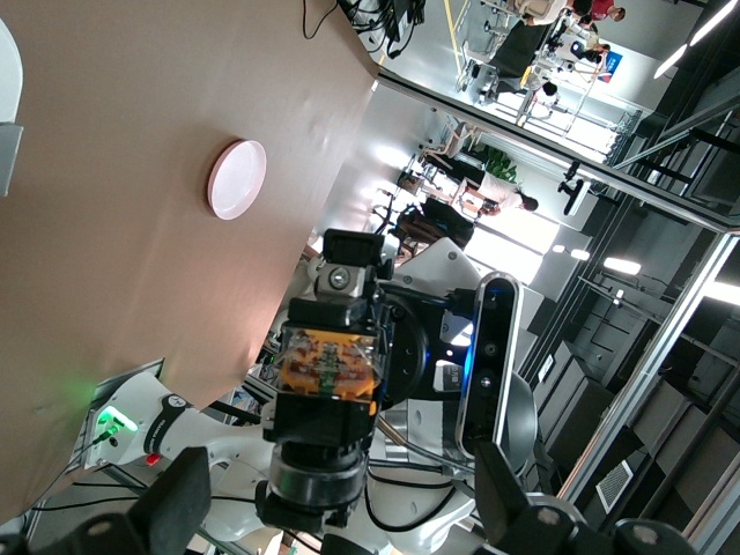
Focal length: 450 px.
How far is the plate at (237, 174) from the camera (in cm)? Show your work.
True size ≈ 17.9 cm
Edges: (220, 218), (251, 141)
Apparent size = √((251 - 220)² + (218 - 141)²) = 83 px
Distance from the camera = focal length · true size / apparent size = 450 · 17.9 / 83 = 97.0 cm
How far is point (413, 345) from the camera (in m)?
0.278
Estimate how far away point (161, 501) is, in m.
0.116
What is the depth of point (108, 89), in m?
0.599
